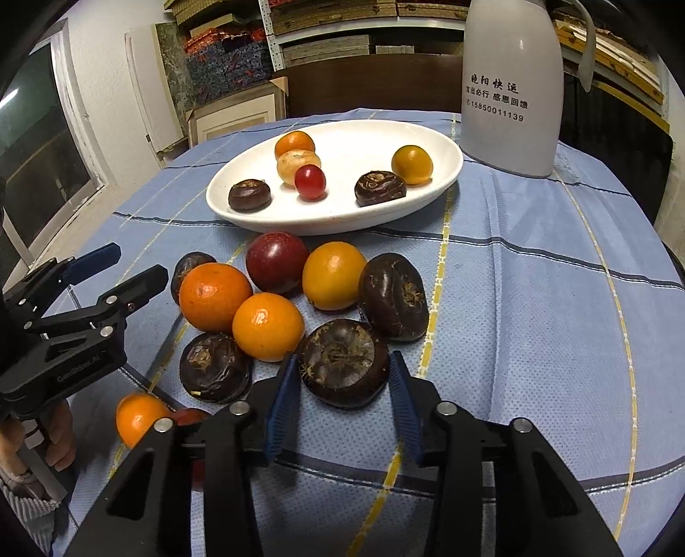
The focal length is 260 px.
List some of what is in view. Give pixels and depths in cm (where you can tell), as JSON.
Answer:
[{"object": "window", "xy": [38, 142]}, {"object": "dark water chestnut", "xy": [342, 362]}, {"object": "pale thermos jug", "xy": [511, 86]}, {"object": "white plate", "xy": [342, 214], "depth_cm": 15.4}]

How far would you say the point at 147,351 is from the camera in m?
0.154

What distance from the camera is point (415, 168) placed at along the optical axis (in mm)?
203

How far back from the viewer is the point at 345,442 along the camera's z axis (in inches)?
4.21

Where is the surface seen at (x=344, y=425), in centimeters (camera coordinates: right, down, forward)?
(0.0, 6.2, 11.3)

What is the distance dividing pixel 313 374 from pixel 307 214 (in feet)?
0.481

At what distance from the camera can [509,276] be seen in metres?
0.152

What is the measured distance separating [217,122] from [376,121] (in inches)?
46.95

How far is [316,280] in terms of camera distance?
0.139 metres

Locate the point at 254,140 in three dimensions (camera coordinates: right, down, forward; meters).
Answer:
(-0.178, -0.300, 0.439)

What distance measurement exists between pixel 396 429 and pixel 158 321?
0.186 meters

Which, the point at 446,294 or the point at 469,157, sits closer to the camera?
the point at 446,294

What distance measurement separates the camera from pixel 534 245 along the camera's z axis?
0.167 m

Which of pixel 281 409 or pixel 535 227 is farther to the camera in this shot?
pixel 535 227

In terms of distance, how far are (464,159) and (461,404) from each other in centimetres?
29.2

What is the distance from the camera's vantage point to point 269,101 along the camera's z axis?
918 millimetres

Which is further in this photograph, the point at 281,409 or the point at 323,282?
the point at 323,282

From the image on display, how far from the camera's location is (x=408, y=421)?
0.083m
